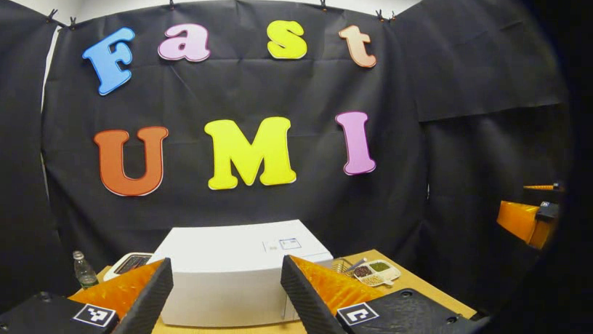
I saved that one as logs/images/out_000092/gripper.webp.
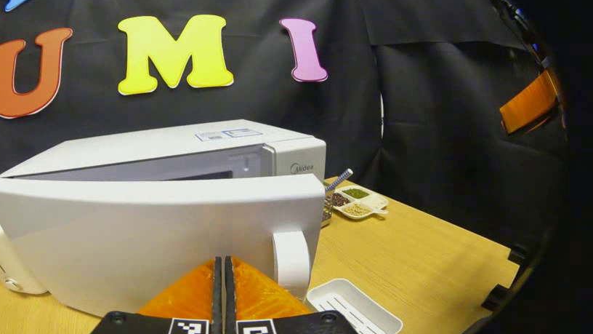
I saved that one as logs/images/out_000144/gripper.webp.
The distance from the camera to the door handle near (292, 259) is 128 mm.
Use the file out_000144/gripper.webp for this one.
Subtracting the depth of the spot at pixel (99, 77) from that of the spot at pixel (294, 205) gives -270 mm.
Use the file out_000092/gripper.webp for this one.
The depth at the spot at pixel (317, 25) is 962 mm.
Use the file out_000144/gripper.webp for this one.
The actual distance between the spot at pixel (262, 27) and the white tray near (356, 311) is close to 890 mm.
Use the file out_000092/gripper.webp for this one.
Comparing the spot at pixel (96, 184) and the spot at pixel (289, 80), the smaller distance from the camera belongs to the spot at pixel (96, 184).
